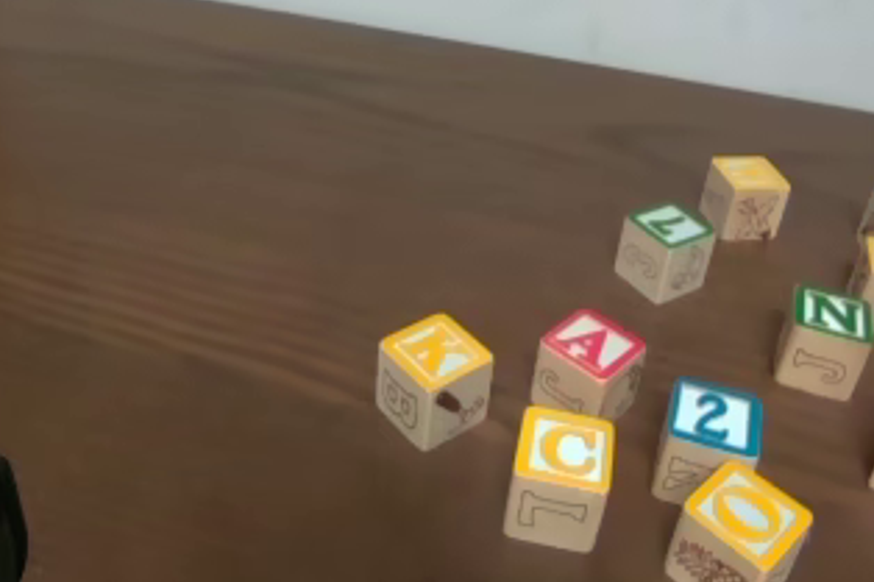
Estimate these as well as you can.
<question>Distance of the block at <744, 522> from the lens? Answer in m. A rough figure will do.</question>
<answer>Roughly 0.26m from the viewpoint.</answer>
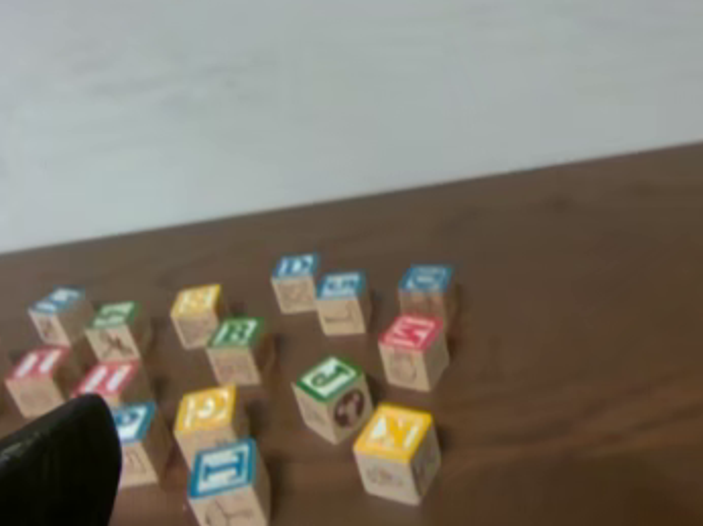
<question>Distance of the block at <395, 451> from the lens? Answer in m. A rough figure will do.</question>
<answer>Roughly 0.30m from the viewpoint.</answer>
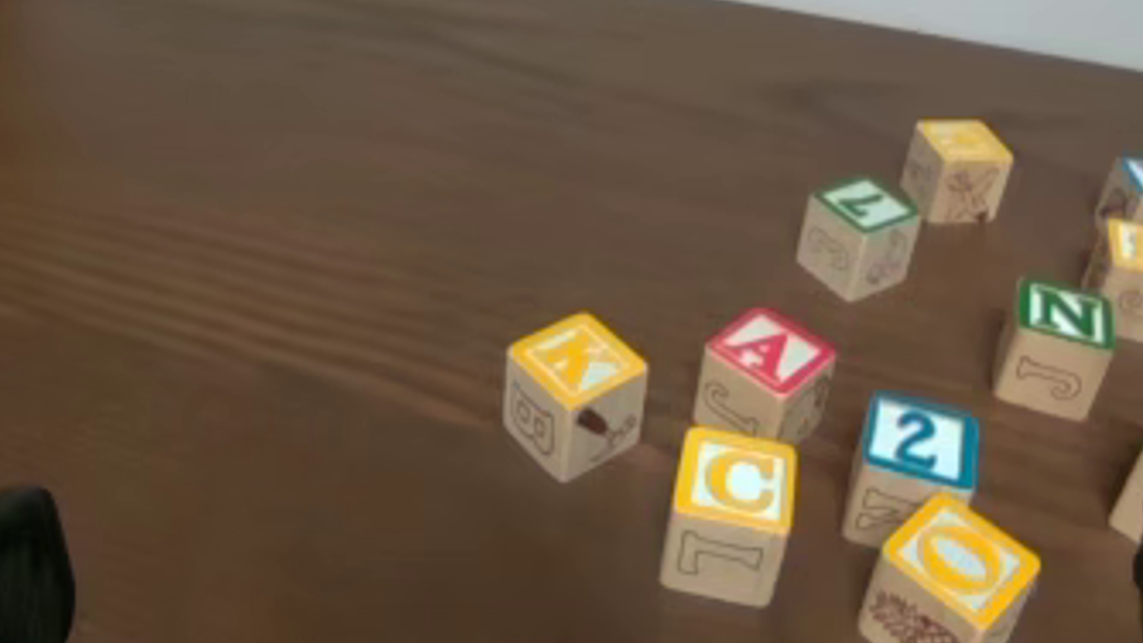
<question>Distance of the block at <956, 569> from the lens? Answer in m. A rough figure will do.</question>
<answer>Roughly 0.26m from the viewpoint.</answer>
